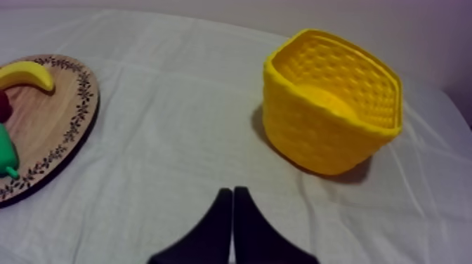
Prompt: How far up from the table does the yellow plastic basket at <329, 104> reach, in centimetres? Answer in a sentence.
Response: As it sits, the yellow plastic basket at <329, 104> is 10.0 cm tall.

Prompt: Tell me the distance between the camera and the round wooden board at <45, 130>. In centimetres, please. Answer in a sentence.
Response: The camera is separated from the round wooden board at <45, 130> by 28.2 cm.

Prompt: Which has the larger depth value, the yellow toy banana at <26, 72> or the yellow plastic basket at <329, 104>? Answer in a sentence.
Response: Comparing the yellow plastic basket at <329, 104> and the yellow toy banana at <26, 72>, the more distant object is the yellow plastic basket.

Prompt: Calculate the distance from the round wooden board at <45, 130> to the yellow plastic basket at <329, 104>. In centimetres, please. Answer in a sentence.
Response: The round wooden board at <45, 130> and the yellow plastic basket at <329, 104> are 43.4 cm apart.

